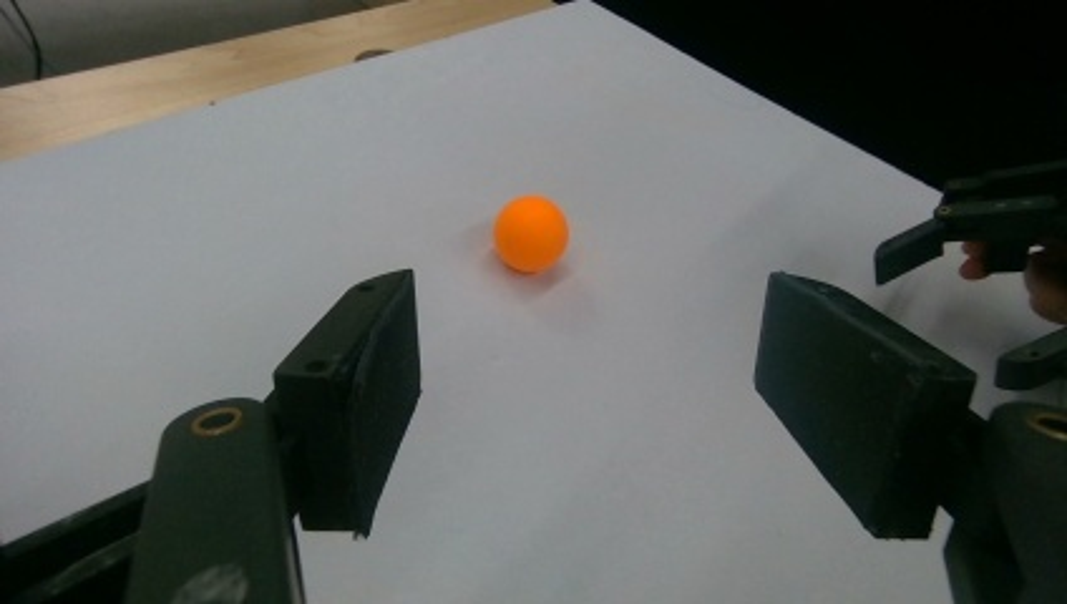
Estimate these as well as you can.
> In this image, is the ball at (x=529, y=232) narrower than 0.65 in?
No
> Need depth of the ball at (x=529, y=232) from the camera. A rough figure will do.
0.28 m
